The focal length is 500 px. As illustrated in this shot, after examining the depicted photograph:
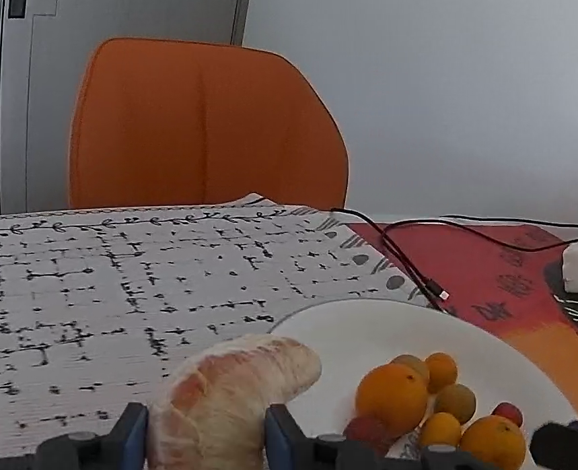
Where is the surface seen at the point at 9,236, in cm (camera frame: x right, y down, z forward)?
(-23.3, -0.3, 37.5)

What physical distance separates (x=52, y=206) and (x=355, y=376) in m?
1.551

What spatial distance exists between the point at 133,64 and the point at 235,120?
0.193 metres

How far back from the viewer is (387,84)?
1.150m

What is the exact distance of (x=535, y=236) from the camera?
2.417 ft

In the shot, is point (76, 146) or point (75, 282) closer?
point (75, 282)

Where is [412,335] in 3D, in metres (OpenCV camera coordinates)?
(0.082, 0.064, 0.320)

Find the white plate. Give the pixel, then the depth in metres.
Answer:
(356, 326), 0.309 metres

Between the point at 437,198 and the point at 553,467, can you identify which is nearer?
the point at 553,467

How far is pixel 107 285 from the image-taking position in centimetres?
33.6

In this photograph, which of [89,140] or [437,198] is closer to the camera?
[89,140]

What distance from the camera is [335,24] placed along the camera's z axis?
4.219 ft

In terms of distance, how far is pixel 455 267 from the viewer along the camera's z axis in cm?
53.9

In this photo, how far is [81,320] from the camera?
29.1 centimetres

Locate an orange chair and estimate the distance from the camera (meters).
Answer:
[208, 127], 0.778 meters

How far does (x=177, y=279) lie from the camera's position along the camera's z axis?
364mm

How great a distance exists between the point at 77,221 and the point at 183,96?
14.68 inches

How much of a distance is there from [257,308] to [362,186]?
946 millimetres

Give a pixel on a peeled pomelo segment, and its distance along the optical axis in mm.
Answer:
(221, 427), 132 mm

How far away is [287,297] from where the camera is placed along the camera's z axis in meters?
0.376
